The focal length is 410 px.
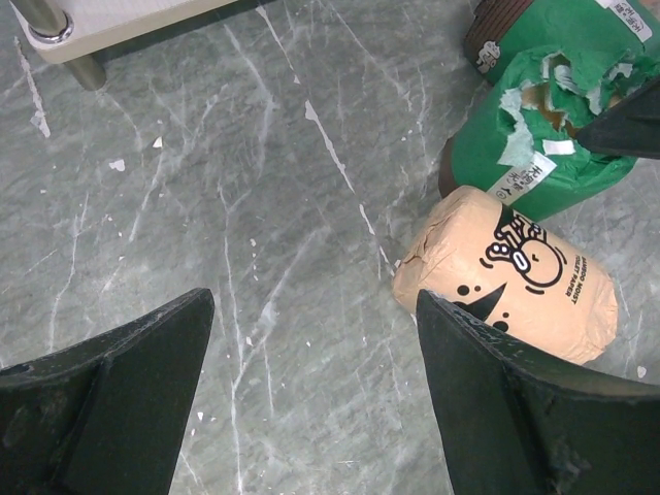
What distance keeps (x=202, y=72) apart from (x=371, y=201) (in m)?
0.199

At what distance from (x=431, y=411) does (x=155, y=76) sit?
38.5 centimetres

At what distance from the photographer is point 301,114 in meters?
0.379

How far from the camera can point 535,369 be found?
8.2 cm

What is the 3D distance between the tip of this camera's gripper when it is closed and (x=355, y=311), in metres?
0.200

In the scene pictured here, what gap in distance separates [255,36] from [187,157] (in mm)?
141

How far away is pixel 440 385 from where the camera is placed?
4.87 inches

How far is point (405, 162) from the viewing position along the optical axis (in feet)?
1.250

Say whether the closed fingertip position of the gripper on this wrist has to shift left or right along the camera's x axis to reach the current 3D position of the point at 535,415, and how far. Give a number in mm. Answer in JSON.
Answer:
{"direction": "right", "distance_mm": 37}

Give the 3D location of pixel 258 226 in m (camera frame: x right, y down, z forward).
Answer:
(-0.061, -0.021, 0.351)

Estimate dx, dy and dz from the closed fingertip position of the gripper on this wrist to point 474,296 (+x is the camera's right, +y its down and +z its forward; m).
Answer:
(0.095, 0.012, 0.116)

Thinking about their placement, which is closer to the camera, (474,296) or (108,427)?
(108,427)

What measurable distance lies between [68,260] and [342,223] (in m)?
0.230

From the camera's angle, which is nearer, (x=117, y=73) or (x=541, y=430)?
(x=541, y=430)

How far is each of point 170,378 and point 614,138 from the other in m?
0.289

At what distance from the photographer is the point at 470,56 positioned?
0.397 metres

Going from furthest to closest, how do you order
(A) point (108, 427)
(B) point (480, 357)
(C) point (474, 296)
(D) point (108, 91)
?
(D) point (108, 91) > (C) point (474, 296) > (B) point (480, 357) > (A) point (108, 427)

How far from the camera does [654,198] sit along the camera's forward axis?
405mm

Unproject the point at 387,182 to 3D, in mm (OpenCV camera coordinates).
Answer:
(54, -63, 374)

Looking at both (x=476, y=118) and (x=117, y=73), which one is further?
(x=117, y=73)

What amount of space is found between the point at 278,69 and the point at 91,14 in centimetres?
15.7

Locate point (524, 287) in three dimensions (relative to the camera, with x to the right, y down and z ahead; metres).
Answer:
(0.128, 0.024, 0.263)

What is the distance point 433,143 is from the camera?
0.389m

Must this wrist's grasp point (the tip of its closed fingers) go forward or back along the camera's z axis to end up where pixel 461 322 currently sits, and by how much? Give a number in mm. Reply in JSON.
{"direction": "back", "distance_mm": 36}

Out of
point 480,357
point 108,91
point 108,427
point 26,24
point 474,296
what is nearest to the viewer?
point 108,427

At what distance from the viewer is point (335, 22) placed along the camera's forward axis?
405 millimetres

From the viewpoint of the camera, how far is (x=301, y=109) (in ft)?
1.247
